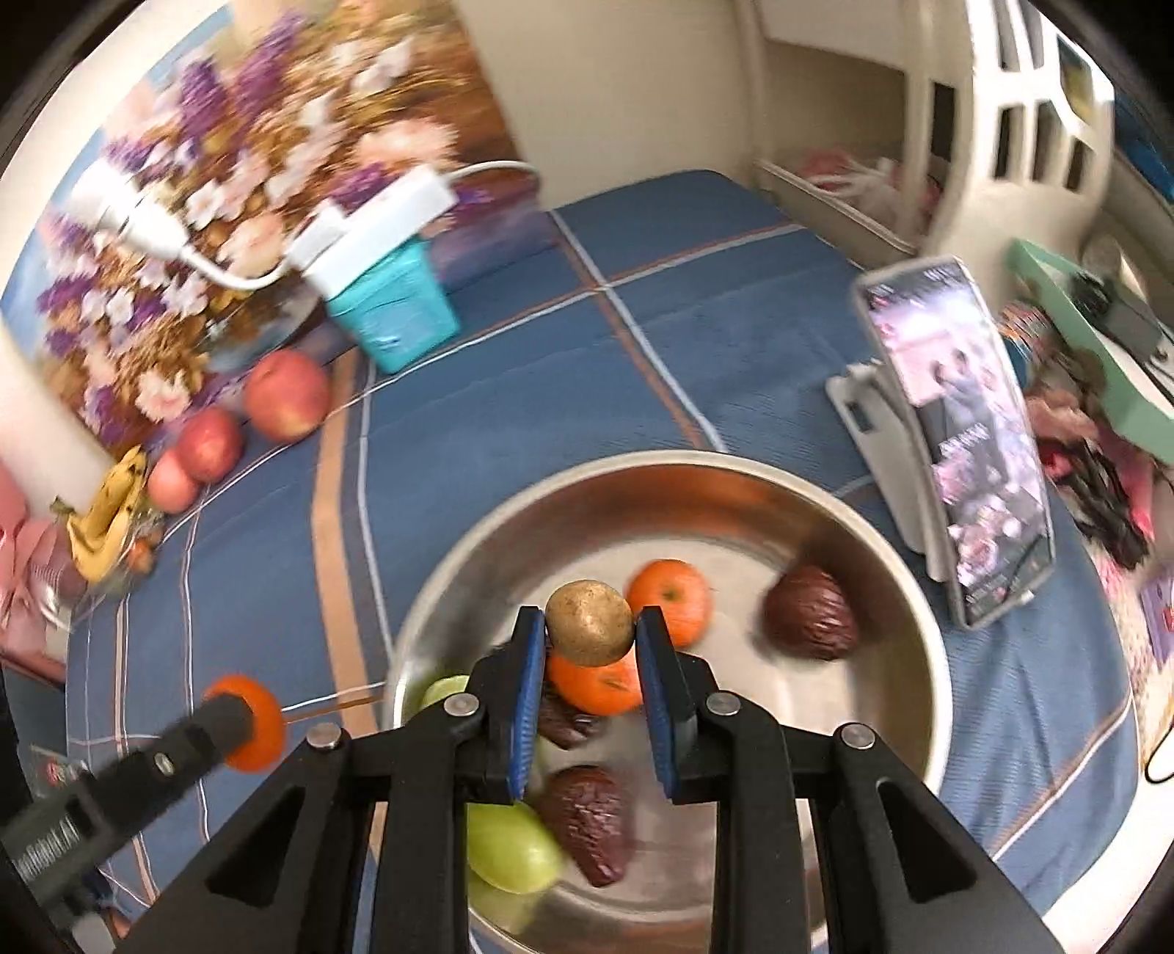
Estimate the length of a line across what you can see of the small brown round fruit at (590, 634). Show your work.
True size: about 2.3 cm
Edges: (585, 579), (594, 666)
Apparent size = sqrt((594 - 585)^2 + (666 - 579)^2) = 87 px
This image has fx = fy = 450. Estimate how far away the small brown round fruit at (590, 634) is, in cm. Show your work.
Depth = focal length * true size / apparent size = 450 * 2.3 / 87 = 11.9 cm
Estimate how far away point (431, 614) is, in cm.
18.6
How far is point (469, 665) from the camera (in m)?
0.193
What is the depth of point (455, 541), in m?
0.229
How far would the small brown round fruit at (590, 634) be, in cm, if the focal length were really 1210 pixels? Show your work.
Depth = focal length * true size / apparent size = 1210 * 2.3 / 87 = 32.0 cm
